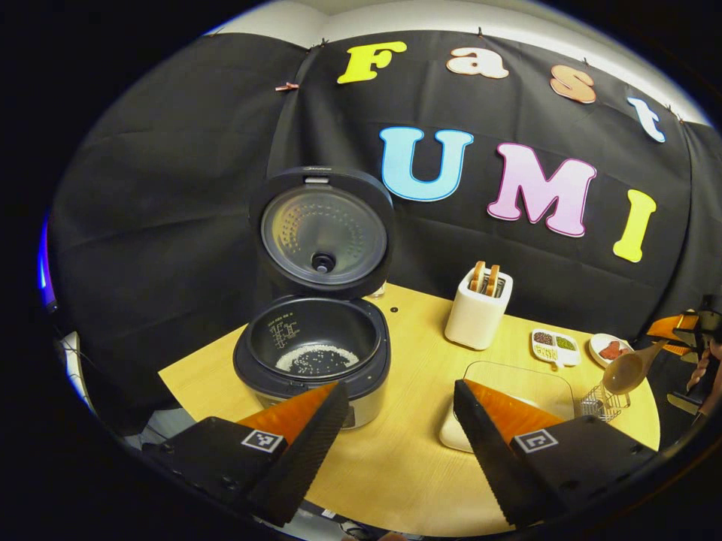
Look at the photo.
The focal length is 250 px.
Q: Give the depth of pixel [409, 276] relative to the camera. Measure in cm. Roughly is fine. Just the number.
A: 89
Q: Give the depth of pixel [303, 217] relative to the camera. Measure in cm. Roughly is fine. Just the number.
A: 37
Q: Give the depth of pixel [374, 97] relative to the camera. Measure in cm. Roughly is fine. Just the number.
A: 74
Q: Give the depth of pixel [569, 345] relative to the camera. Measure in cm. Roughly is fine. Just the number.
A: 45
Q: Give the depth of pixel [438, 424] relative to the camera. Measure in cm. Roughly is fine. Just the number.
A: 32
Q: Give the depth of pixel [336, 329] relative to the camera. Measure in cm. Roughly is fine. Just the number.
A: 46
